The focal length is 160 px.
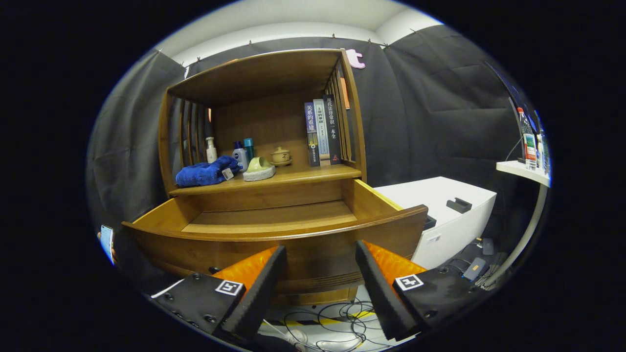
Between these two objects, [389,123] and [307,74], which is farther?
[389,123]

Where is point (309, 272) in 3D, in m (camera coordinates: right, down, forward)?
(-0.009, 0.107, 0.142)

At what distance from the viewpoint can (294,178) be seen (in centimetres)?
35.5

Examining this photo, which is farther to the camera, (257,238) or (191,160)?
(191,160)

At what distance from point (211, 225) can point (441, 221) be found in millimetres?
648

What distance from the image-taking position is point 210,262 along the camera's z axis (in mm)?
131

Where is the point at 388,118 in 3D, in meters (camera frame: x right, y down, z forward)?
(0.516, -0.539, 0.995)

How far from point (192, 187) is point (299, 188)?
338 mm

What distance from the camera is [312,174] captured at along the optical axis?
38.6 centimetres

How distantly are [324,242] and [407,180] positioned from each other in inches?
47.37

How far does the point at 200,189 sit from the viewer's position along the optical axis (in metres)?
0.343

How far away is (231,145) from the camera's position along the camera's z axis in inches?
26.39

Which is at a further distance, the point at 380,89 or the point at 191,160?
the point at 380,89

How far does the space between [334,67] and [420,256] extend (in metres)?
0.712

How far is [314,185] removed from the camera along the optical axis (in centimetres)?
47.0

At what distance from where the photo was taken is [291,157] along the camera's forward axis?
2.330 ft

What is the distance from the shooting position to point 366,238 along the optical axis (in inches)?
5.53

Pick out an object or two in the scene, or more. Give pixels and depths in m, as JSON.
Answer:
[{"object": "white box", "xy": [440, 205], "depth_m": 0.407}]
